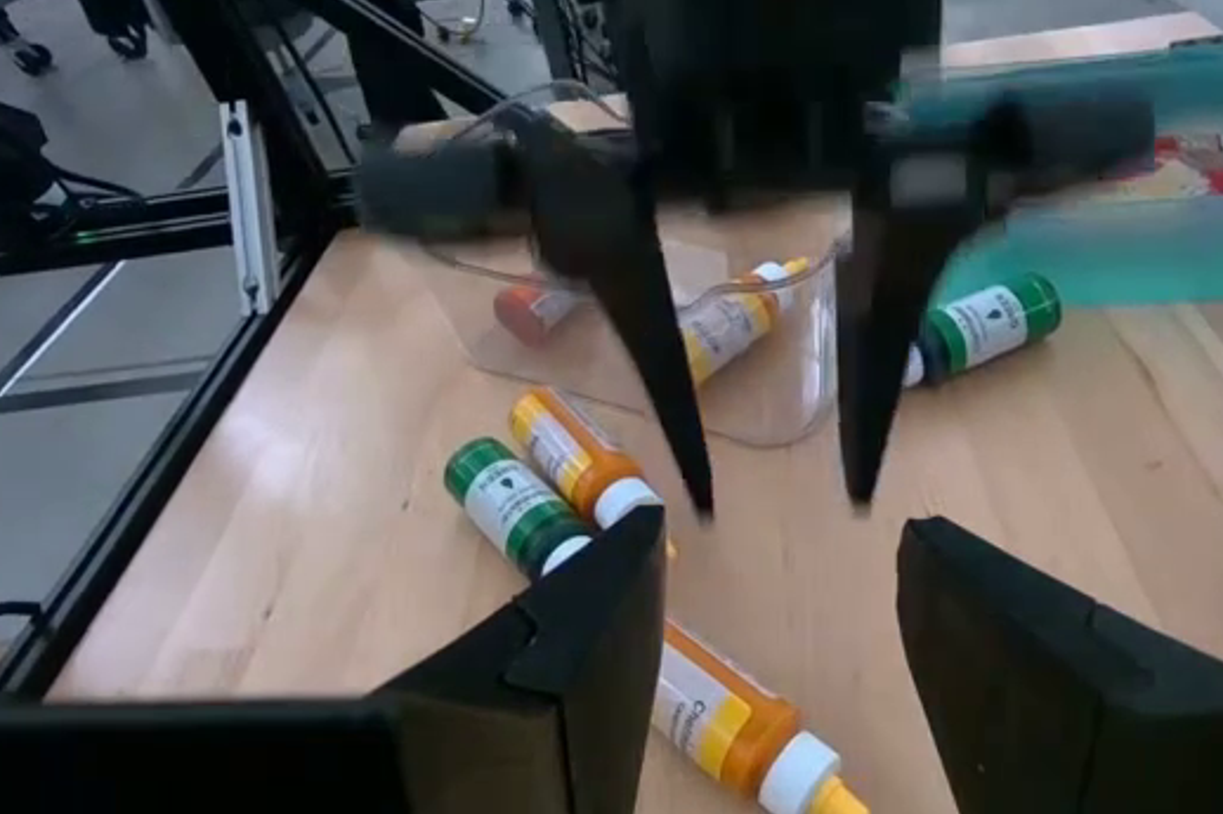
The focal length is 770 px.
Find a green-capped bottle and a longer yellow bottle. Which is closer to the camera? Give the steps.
Green-capped bottle: at (518, 510), depth ≈ 33.3 cm
Longer yellow bottle: at (728, 720), depth ≈ 25.2 cm
Depths: 25.2 < 33.3
Closer: longer yellow bottle
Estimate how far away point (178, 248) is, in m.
0.619
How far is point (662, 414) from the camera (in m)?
0.188
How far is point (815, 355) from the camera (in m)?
0.388
